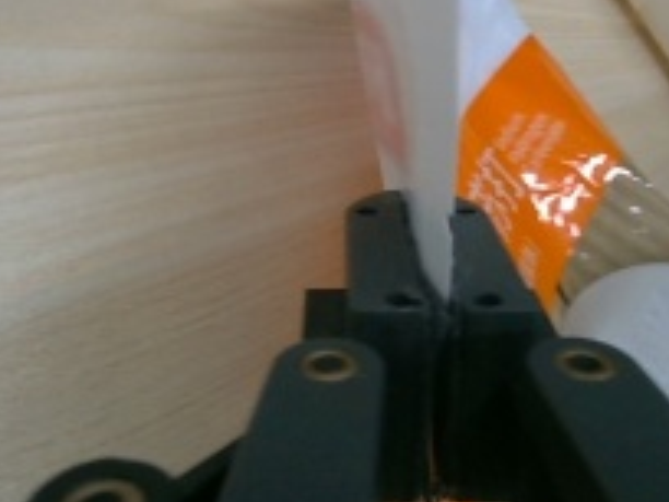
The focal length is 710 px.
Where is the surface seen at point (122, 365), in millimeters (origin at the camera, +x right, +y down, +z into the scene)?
(-31, 17, 108)

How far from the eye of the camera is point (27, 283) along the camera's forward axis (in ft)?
0.345

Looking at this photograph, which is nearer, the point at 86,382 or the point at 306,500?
the point at 306,500

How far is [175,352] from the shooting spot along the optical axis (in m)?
0.114

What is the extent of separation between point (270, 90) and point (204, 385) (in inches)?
2.71

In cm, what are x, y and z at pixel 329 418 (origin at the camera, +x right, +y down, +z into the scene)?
(0.0, 1.5, 6.4)

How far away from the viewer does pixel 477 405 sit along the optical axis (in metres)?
0.081

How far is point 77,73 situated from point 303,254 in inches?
2.08

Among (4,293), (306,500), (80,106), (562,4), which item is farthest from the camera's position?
(562,4)

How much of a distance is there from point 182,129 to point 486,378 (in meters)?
0.080

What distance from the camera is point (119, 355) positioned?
0.356 feet

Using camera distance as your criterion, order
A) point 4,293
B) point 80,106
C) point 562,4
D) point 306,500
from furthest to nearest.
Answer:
point 562,4 → point 80,106 → point 4,293 → point 306,500

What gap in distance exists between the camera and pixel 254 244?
132 mm

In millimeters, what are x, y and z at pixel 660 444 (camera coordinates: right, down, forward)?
(27, 16, 58)

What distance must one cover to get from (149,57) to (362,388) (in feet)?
0.310

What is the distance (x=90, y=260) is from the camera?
11.2cm

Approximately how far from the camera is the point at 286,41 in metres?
0.164

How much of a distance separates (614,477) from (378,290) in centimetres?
3.6

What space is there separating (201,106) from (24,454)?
0.237ft

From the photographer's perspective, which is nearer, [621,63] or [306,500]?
[306,500]

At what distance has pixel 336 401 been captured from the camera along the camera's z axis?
2.61 inches

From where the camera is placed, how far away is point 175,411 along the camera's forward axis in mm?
110
